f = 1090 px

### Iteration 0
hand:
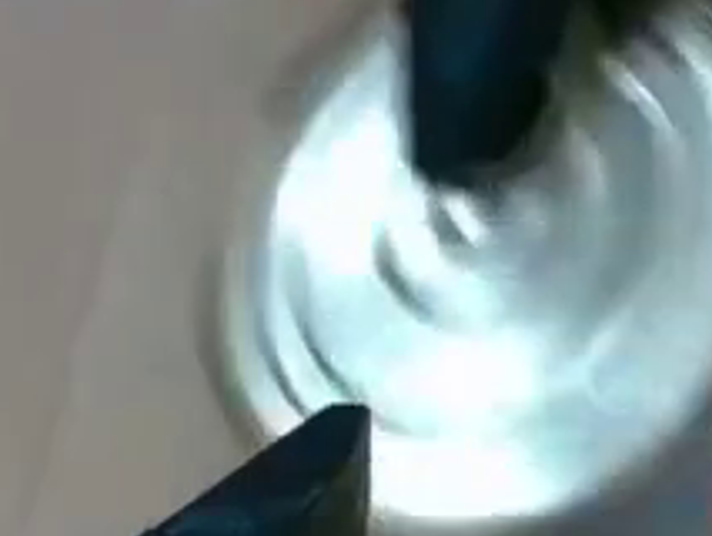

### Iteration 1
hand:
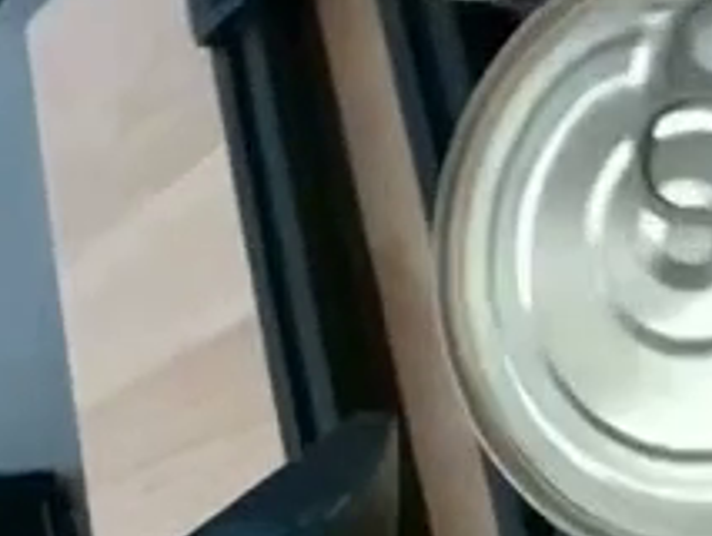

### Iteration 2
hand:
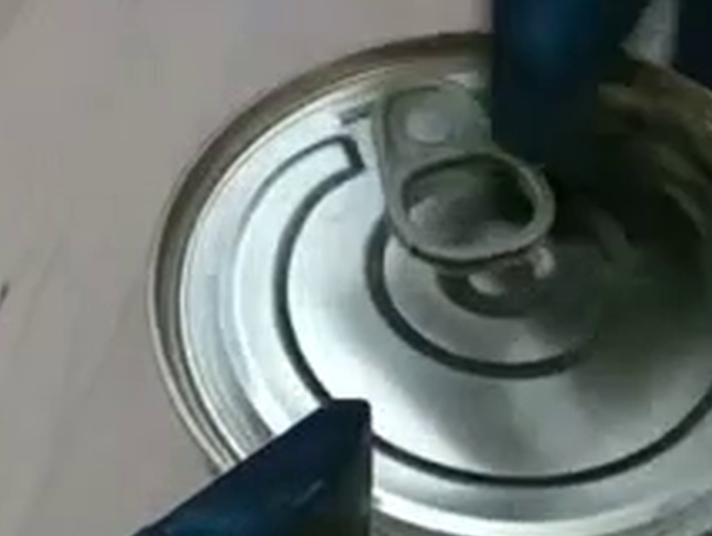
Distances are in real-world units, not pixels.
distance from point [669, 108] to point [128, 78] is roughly five inches
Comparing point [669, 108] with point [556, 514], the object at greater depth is point [669, 108].
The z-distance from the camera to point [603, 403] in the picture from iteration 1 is six inches.
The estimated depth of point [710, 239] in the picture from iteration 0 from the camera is five inches.
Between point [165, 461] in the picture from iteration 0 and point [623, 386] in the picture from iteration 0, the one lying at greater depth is point [165, 461] in the picture from iteration 0.
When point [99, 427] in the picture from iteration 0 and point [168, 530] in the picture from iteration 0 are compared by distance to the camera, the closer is point [168, 530] in the picture from iteration 0.
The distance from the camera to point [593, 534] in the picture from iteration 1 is six inches.
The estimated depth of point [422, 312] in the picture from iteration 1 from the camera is nine inches.
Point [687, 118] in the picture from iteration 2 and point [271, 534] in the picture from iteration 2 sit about three inches from each other.
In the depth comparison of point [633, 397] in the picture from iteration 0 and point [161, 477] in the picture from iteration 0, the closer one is point [633, 397] in the picture from iteration 0.
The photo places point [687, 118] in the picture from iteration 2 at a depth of five inches.
